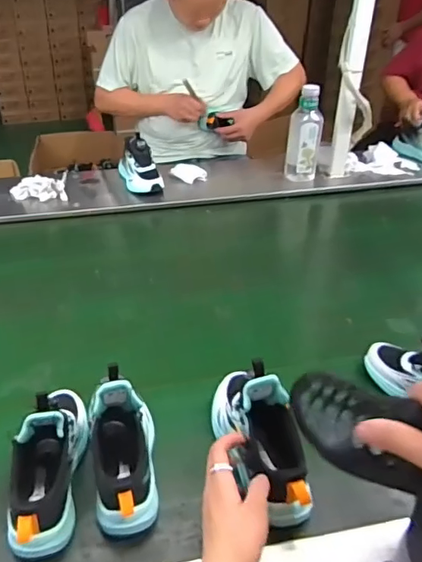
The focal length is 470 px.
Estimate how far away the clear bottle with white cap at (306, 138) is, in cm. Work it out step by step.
Edge pixels: (312, 83), (299, 182)
Real span: about 26.0 cm
Apparent span = sqrt((312 - 299)^2 + (182 - 83)^2) = 100 px
Depth = focal length * real span / apparent span = 470 * 26.0 / 100 = 122.2 cm
